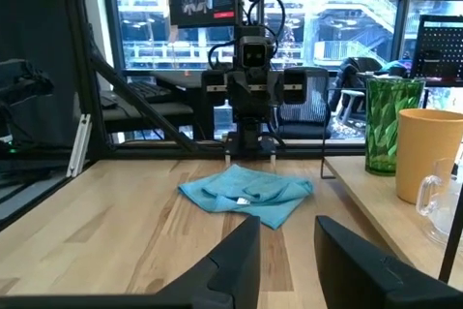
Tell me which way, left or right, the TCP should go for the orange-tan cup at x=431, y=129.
Hmm, right.
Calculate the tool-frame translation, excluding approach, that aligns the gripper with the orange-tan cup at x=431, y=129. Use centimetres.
Move 20.1 cm right and 2.9 cm down.
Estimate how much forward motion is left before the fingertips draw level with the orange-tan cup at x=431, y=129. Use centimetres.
Approx. 29.5 cm.
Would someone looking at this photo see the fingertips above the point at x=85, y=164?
No.
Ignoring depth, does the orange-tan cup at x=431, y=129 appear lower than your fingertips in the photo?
No.
